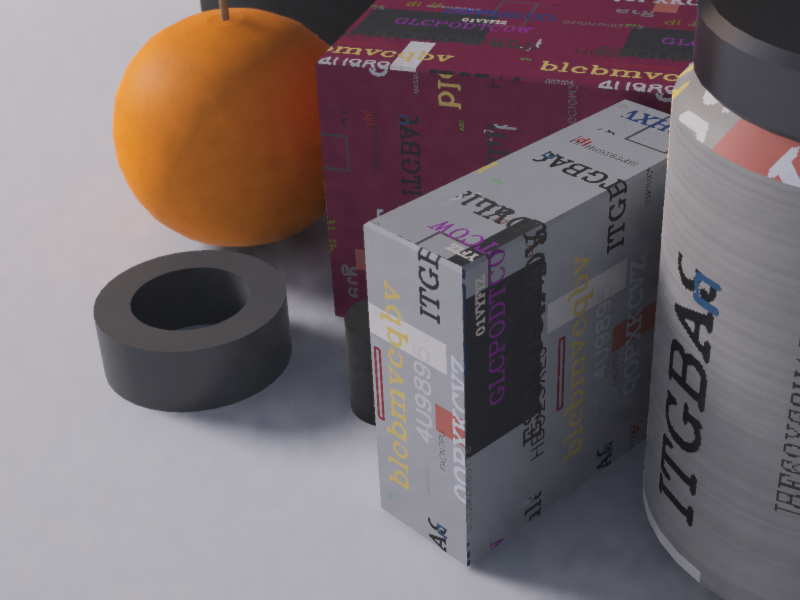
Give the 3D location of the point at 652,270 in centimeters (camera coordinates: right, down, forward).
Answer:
(5.7, -0.7, 29.3)

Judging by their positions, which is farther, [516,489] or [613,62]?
[613,62]

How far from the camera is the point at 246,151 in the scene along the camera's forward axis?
1.209 feet

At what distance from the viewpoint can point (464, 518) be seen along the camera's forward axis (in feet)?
0.913

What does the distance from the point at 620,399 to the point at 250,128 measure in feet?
0.437

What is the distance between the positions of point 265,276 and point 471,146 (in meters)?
0.069

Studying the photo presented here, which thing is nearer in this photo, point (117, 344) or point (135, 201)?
point (117, 344)

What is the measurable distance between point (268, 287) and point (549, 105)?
0.300 ft

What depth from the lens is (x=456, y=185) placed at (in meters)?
0.275

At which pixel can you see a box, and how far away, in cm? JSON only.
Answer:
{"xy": [517, 328], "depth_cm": 26.5}

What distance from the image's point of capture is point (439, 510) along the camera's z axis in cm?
28.5

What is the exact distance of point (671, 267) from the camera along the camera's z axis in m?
0.252

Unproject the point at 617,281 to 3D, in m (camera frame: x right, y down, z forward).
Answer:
(0.047, -0.004, 0.285)

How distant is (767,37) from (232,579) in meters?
0.159

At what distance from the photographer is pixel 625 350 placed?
0.978 ft

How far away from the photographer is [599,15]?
0.352m

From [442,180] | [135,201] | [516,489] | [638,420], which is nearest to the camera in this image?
[516,489]

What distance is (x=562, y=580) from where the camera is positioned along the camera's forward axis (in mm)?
282
